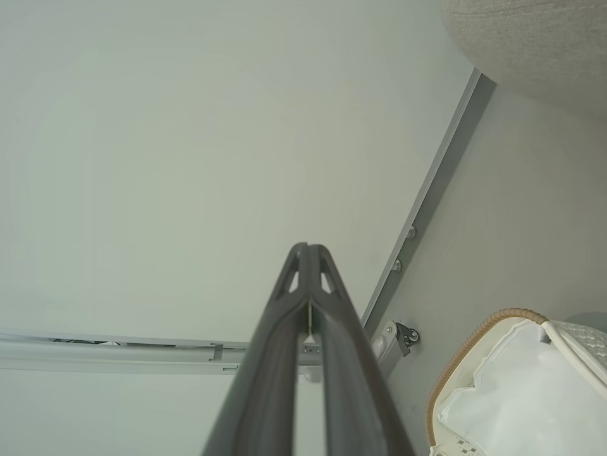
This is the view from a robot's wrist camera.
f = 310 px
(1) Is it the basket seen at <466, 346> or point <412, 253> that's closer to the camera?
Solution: basket seen at <466, 346>
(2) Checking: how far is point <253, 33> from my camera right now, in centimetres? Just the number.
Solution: 51.8
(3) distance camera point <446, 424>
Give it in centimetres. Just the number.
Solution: 48.7
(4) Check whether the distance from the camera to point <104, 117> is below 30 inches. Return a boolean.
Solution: true
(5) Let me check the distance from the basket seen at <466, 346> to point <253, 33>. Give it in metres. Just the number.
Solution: 0.596
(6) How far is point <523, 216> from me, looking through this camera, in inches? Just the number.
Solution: 21.3
